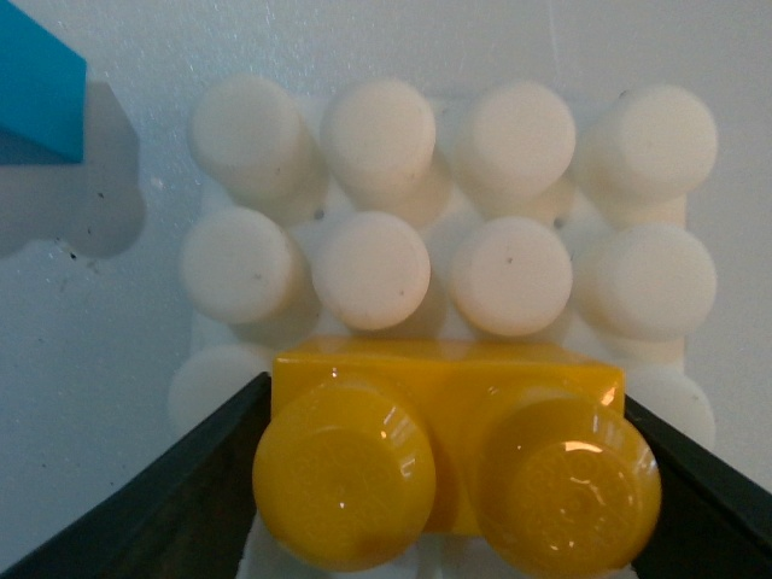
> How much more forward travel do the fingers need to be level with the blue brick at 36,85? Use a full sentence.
In the pointing direction, the distance still to close between the jaws and the blue brick at 36,85 is 4.2 cm.
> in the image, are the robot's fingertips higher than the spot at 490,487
Yes.
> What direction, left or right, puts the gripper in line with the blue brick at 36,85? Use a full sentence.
Relative to my fingers, the blue brick at 36,85 is on my left.
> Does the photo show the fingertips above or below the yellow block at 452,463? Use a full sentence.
The fingertips appear above the yellow block at 452,463 in the photo.
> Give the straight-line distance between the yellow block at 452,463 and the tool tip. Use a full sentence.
Right now, the yellow block at 452,463 is 2.3 cm from the gripper tips.
